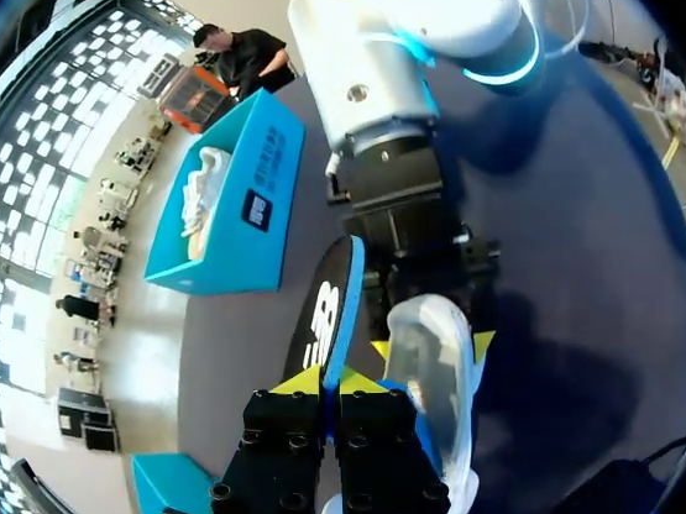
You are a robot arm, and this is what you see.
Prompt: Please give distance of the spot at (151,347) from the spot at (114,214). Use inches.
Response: roughly 191.1 inches

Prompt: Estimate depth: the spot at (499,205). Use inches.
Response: roughly 10.4 inches

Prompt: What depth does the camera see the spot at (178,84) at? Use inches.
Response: roughly 87.2 inches

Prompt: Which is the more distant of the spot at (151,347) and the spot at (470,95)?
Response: the spot at (151,347)

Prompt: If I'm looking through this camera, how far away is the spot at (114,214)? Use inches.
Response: roughly 192.0 inches

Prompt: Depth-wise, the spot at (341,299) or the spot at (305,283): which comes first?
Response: the spot at (341,299)

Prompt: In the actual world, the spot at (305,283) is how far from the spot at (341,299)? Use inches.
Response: roughly 10.8 inches

